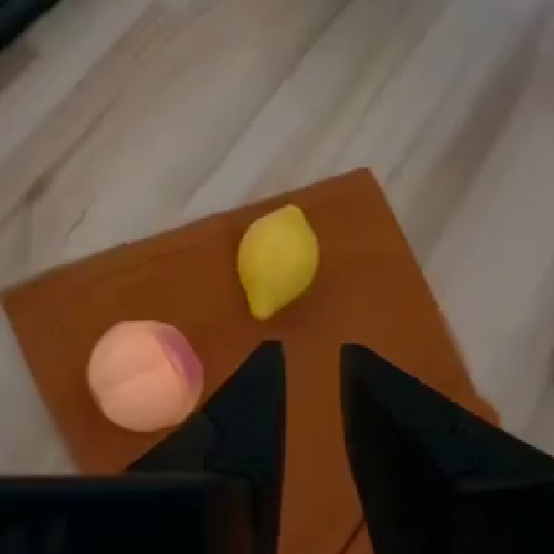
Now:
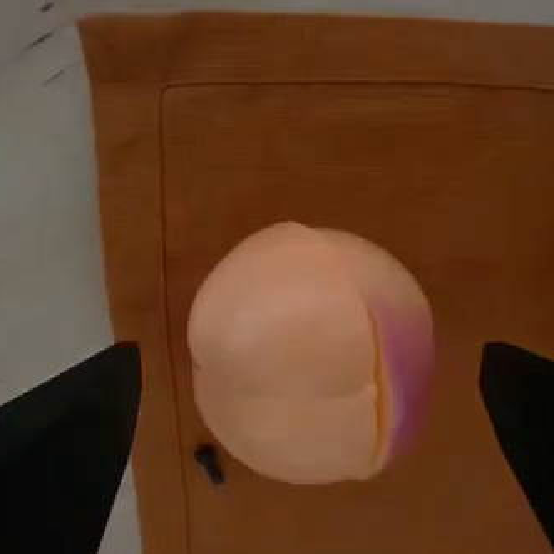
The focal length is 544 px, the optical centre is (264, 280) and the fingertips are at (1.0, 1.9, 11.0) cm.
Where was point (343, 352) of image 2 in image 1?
[149, 356]
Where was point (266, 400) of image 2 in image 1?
[125, 384]
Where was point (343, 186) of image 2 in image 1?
[130, 312]
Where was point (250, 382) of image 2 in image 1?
[117, 377]
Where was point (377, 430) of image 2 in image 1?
[177, 376]
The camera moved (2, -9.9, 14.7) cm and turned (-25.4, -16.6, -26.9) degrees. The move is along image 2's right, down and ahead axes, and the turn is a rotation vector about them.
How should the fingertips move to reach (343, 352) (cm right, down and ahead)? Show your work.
In image 1: (149, 356)
Lens distortion: small
With the camera's turn undone = (149, 356) rotated by (25.4, 16.6, 26.9) degrees = (339, 92)
Parallax in y = 92 − 352 = -260 px
Pixels from centre = 92 − 280 = -188 px
Depth = (focal length × move down − pixels from centre × move ahead) / parallax = (544 × (-9.9) − (-188) × 14.7) / (-260) = (-5385.6 − (-2763.6)) / (-260) = -2622 / (-260) = 10.1 cm
Right of the camera = (x − centre x) × depth / focal length = (343 − 264) × 10.1 / 544 = 1.5 cm
Down from the camera = (y − centre y) × depth / focal length = (352 − 280) × 10.1 / 544 = 1.3 cm
From the fingertips = (right, down, depth) − fingertips = (1.5, 1.3, 10.1) − (1.0, 1.9, 11.0) = (0.5, -0.6, -0.9) cm
Between the fingers? yes
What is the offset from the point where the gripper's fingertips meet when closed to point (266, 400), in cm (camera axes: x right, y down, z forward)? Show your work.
In image 1: (125, 384)
Lens distortion: small
With the camera's turn undone = (125, 384) rotated by (25.4, 16.6, 26.9) degrees = (306, 108)
Parallax in y = 108 − 400 = -292 px
Pixels from centre = 108 − 280 = -172 px
Depth = (focal length × move down − pixels from centre × move ahead) / parallax = (544 × (-9.9) − (-172) × 14.7) / (-292) = (-5385.6 − (-2528.4)) / (-292) = -2857.2 / (-292) = 9.8 cm
Right of the camera = (x − centre x) × depth / focal length = (266 − 264) × 9.8 / 544 = 0.0 cm
Down from the camera = (y − centre y) × depth / focal length = (400 − 280) × 9.8 / 544 = 2.2 cm
From the fingertips = (right, down, depth) − fingertips = (0.0, 2.2, 9.8) − (1.0, 1.9, 11.0) = (-1.0, 0.3, -1.2) cm
Between the fingers? yes
